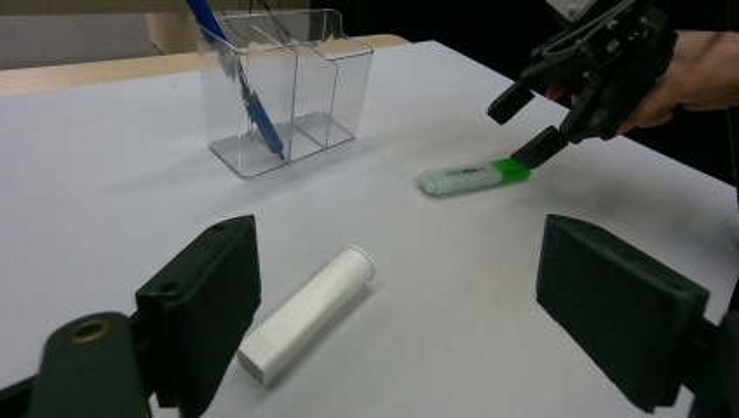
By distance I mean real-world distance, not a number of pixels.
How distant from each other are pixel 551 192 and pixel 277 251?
27.0 cm

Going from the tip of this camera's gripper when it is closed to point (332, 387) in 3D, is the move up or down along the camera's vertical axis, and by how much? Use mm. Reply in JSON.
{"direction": "down", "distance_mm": 83}

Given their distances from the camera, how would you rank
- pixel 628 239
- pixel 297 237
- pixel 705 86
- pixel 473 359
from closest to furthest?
pixel 473 359
pixel 297 237
pixel 705 86
pixel 628 239

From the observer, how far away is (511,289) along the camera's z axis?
0.866 ft

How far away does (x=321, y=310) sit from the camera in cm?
20.2

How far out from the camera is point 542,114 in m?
0.510

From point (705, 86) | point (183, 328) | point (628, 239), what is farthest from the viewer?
point (628, 239)

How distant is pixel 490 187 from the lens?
1.165 feet

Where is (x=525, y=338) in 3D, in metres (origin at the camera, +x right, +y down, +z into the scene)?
(0.098, 0.081, 0.236)

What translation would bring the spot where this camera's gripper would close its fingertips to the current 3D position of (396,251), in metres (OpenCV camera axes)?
(0.010, 0.023, 0.158)

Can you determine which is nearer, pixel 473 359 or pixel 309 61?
pixel 473 359

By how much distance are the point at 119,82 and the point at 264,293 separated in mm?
291

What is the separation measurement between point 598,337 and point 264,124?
0.250 meters

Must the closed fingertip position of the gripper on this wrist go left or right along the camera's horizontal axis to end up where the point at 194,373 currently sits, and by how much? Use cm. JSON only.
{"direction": "left", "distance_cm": 4.0}

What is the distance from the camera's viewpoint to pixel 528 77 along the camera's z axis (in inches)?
13.05

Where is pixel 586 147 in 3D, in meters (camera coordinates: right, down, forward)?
(0.265, -0.076, 0.460)

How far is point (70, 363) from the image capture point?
52 millimetres

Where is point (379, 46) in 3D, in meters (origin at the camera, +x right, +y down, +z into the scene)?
(0.016, -0.276, 0.638)

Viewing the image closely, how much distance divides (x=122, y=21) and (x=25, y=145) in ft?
7.660

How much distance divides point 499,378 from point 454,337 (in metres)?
0.033

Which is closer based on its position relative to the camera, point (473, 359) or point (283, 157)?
point (473, 359)

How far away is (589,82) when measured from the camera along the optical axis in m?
0.292

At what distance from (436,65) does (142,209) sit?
461 millimetres

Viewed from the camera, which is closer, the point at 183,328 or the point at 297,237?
the point at 183,328

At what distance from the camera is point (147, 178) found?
10.92 inches

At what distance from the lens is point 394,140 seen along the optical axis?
387 millimetres

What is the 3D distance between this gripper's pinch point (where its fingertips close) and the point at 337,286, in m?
0.109
